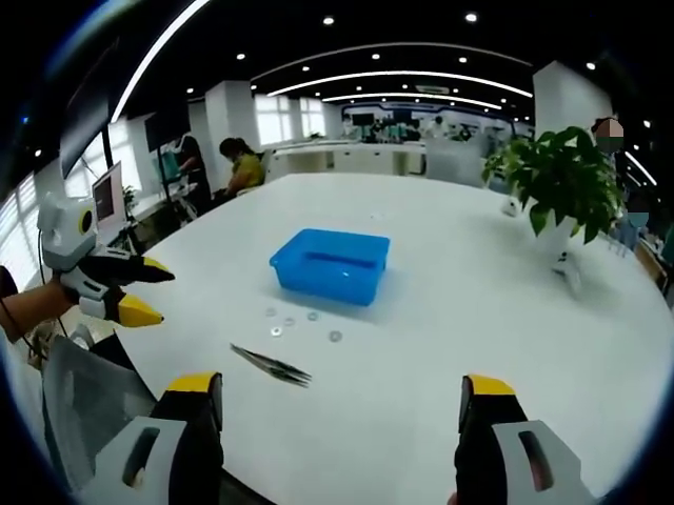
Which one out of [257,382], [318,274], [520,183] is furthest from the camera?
[520,183]

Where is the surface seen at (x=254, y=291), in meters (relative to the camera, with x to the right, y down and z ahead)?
(-0.146, 0.041, 0.358)

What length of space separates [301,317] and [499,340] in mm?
283

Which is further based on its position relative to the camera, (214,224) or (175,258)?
(214,224)

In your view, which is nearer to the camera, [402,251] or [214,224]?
[402,251]

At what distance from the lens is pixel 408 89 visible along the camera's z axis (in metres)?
3.966

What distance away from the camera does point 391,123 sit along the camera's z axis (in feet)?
14.380

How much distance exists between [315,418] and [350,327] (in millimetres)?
129

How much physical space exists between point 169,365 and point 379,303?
331 mm

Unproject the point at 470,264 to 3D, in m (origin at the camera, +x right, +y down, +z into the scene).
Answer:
(0.251, -0.006, 0.378)

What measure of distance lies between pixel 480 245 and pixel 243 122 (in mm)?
4309

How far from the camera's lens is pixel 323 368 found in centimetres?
23.7

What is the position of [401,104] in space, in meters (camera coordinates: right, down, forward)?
(1.557, -4.133, 4.359)

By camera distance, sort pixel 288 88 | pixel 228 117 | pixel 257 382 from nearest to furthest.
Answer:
pixel 257 382, pixel 228 117, pixel 288 88

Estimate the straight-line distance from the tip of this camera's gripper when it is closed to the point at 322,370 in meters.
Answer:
0.126

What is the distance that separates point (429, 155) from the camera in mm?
1369

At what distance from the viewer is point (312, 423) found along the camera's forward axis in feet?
0.597

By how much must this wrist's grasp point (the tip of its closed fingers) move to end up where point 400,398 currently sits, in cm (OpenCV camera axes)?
(5.9, 7.5, 7.3)

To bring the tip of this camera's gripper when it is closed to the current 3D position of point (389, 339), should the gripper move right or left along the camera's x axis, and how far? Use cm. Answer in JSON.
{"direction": "right", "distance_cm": 5.7}

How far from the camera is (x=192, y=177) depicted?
6.058ft

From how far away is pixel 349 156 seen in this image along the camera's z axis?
2532mm

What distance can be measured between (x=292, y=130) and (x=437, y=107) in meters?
3.785

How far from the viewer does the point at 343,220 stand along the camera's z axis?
572mm

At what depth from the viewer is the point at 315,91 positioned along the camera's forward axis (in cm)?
451.0

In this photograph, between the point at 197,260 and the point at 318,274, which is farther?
the point at 197,260

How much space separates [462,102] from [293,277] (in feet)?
19.467

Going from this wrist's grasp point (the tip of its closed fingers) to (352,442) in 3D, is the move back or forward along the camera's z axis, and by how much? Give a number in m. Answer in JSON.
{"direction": "forward", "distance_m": 0.038}
